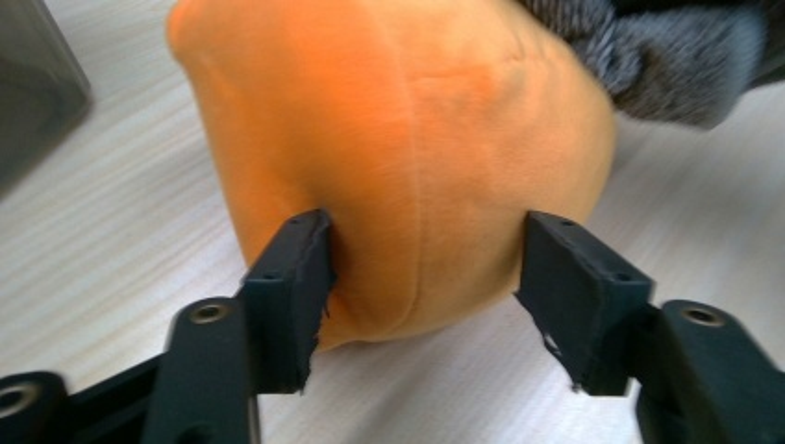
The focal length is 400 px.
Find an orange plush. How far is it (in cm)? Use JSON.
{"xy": [410, 115], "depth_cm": 8.9}
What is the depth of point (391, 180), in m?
0.097
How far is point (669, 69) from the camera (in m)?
0.115
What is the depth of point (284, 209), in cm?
9.8
